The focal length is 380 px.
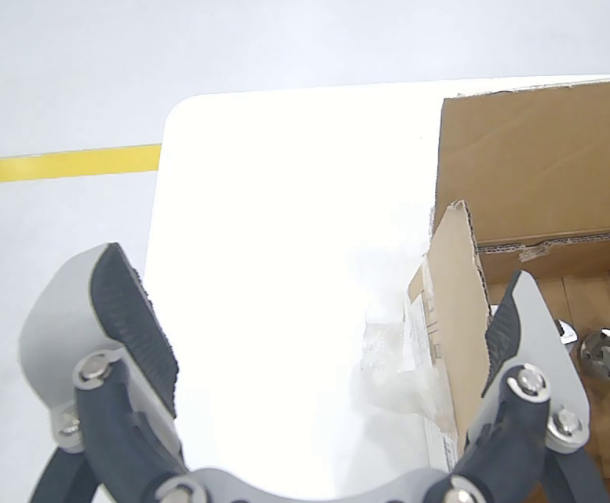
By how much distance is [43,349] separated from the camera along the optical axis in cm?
8.3

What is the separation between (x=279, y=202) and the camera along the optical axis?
500mm

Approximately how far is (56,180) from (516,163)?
1.47m

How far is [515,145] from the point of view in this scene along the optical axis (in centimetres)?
23.6

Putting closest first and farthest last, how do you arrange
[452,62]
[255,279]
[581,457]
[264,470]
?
[581,457]
[264,470]
[255,279]
[452,62]

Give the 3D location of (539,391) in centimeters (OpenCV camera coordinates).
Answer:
(5.3, 3.2, 8.0)

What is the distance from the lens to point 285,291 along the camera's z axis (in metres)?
0.47

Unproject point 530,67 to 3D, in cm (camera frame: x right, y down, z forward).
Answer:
(75.0, -61.7, 118.9)

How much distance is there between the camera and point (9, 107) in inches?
55.74

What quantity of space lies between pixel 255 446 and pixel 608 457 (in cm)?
38.3

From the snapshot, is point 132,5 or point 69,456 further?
point 132,5

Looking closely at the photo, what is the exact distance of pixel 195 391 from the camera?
1.454 ft

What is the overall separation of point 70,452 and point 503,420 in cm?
9.4

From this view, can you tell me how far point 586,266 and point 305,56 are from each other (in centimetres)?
119.8

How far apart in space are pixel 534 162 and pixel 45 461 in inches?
53.91

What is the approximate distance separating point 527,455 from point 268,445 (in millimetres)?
401

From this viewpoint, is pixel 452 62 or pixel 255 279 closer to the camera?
pixel 255 279

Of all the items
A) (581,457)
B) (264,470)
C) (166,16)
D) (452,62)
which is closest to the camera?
(581,457)

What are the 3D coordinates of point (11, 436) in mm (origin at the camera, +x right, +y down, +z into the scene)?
(-863, 543, 1075)

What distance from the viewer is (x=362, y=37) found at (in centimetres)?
129.8

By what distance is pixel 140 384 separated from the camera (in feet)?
0.28

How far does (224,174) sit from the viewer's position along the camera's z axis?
52.0cm

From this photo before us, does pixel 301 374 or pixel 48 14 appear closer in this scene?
pixel 301 374
